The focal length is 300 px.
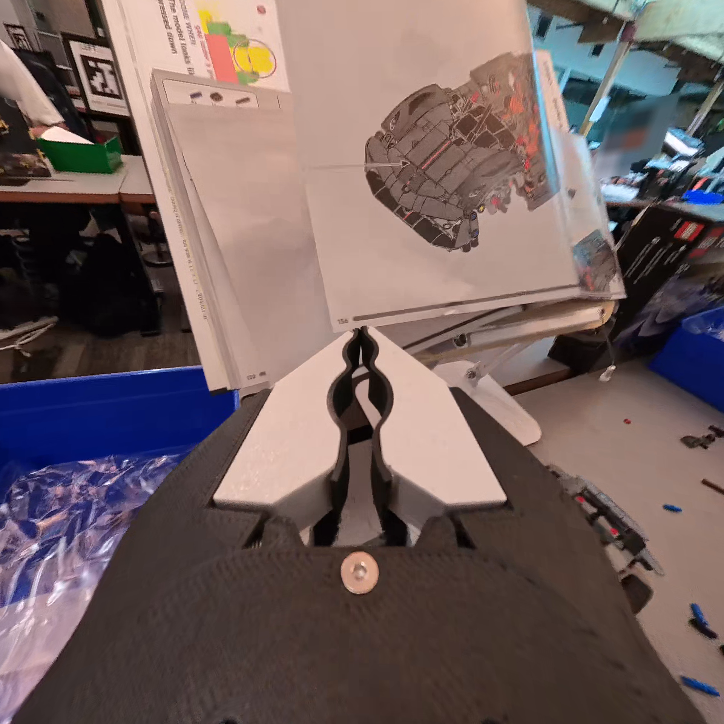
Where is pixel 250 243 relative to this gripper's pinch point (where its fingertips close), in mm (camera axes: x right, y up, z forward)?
(-72, 61, 45)

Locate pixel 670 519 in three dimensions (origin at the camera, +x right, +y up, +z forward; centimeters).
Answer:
(34.9, -17.8, 34.3)

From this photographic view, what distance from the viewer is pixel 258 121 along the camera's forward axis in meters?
0.201

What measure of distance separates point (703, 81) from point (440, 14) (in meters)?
7.963

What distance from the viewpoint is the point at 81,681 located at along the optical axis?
0.130 ft

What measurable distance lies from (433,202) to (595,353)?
463mm

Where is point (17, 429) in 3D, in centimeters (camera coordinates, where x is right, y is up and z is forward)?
(-29.5, -5.8, 26.0)

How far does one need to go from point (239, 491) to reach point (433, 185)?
0.751 ft

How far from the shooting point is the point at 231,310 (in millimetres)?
198

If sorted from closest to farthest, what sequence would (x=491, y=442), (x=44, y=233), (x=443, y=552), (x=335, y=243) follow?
(x=443, y=552)
(x=491, y=442)
(x=335, y=243)
(x=44, y=233)

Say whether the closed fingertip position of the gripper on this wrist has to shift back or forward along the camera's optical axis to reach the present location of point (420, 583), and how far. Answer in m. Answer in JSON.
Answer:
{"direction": "back", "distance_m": 0.104}

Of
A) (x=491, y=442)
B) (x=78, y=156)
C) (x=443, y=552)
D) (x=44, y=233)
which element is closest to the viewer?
(x=443, y=552)

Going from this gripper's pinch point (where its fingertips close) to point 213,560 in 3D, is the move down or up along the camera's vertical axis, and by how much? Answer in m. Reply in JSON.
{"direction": "down", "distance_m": 0.051}

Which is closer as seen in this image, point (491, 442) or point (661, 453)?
point (491, 442)

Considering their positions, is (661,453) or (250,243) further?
(661,453)

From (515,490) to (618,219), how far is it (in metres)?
3.515

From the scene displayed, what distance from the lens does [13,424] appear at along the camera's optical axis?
0.257 metres

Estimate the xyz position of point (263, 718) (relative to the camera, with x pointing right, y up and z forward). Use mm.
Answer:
(-12, -43, 36)

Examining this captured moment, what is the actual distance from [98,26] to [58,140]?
3.910ft

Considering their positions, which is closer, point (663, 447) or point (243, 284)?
point (243, 284)

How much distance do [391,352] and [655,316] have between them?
605mm

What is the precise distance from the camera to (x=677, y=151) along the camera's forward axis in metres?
2.272

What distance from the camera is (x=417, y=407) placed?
0.287ft

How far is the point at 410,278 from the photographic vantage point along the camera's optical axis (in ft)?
0.666

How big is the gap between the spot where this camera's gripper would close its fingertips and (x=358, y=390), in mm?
282

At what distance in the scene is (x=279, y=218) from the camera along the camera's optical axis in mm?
203

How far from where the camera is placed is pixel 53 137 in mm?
1218
